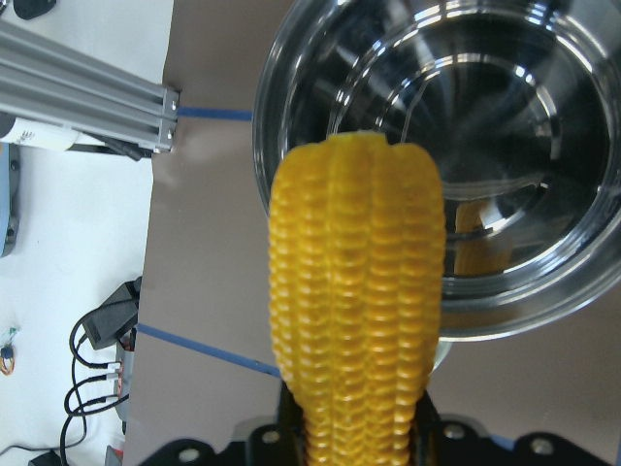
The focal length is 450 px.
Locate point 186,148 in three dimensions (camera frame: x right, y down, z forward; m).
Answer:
(-0.138, -0.091, 0.485)

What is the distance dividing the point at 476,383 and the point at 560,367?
0.064m

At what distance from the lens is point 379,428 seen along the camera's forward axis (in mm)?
121

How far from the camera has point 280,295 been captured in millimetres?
118

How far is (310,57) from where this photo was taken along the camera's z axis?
0.309 meters

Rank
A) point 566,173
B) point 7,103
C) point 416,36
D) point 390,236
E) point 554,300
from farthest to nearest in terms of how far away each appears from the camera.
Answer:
point 7,103 > point 416,36 > point 566,173 > point 554,300 > point 390,236

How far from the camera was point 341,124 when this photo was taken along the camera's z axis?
34.8 cm

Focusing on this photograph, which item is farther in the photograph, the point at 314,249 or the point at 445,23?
the point at 445,23

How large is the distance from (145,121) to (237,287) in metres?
0.200

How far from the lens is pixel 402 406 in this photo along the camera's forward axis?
120mm

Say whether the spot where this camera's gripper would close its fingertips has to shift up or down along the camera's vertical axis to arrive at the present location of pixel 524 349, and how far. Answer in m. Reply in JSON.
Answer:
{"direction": "down", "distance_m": 0.034}

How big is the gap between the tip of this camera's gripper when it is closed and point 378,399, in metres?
0.044

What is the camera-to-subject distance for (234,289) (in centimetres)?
46.0

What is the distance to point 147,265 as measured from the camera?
0.507 metres

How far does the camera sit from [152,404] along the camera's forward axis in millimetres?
505

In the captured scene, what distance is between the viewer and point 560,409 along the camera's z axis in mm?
340

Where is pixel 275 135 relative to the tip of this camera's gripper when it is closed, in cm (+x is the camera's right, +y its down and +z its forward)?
(-3.8, -12.4, 14.2)

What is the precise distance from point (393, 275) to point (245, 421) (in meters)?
0.401

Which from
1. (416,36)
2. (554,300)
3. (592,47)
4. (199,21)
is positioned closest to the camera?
(554,300)

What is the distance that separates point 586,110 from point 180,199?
0.380 meters

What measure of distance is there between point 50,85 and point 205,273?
224mm

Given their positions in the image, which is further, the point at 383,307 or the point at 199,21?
the point at 199,21

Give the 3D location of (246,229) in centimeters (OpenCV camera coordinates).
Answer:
(-6.8, -0.3, 45.3)

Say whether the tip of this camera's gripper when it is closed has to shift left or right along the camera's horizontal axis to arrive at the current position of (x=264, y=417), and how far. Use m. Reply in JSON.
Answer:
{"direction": "left", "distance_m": 0.062}

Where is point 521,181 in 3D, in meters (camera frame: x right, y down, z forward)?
(0.150, -0.037, 0.325)

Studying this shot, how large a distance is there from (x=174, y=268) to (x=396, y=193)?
42.5 cm

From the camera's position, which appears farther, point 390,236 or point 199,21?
point 199,21
